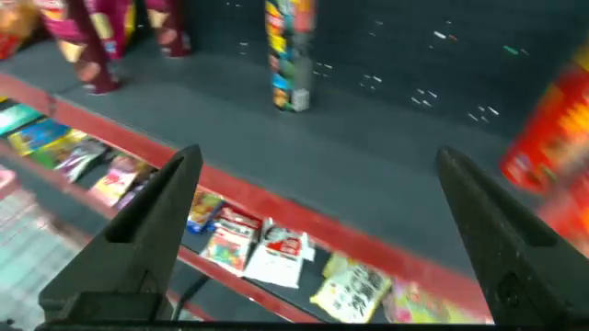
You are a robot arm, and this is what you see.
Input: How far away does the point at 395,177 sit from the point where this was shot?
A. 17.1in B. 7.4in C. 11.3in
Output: A. 17.1in
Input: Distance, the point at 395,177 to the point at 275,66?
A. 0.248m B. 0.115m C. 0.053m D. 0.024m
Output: A. 0.248m
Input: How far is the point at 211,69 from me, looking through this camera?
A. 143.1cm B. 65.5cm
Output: B. 65.5cm
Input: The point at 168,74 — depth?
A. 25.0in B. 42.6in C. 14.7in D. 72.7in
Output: A. 25.0in
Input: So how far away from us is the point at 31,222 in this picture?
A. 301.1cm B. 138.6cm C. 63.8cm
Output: B. 138.6cm
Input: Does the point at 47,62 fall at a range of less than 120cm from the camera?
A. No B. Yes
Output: B. Yes
